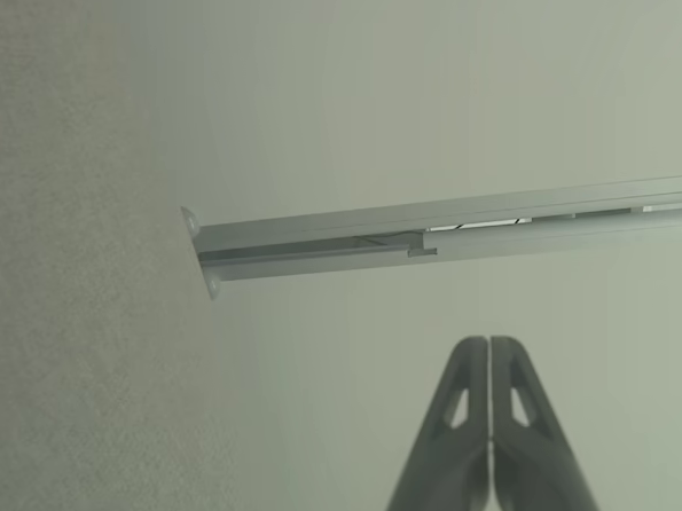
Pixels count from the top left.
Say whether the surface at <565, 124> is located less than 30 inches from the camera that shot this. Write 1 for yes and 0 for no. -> 1
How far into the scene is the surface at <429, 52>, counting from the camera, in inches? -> 20.9 inches.
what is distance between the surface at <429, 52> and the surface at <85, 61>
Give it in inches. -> 13.3 inches.
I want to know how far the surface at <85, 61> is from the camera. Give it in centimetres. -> 26.8 centimetres.
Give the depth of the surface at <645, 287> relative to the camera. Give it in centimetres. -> 55.4 centimetres.
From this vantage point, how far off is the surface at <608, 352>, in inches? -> 22.8 inches.
